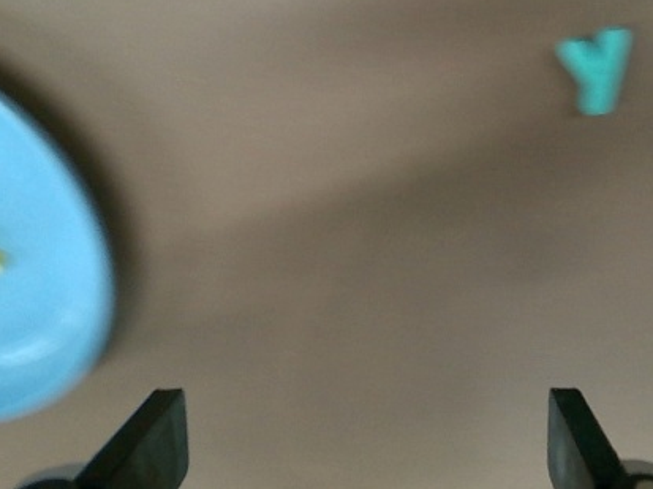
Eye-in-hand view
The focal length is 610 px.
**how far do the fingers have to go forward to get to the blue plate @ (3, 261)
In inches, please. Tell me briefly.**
The along-axis distance from the fingertips to the blue plate @ (3, 261) works out to 4.6 inches.

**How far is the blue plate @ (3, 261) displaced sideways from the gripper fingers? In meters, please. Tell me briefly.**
The side-to-side move that centers the gripper on the blue plate @ (3, 261) is 0.177 meters left.

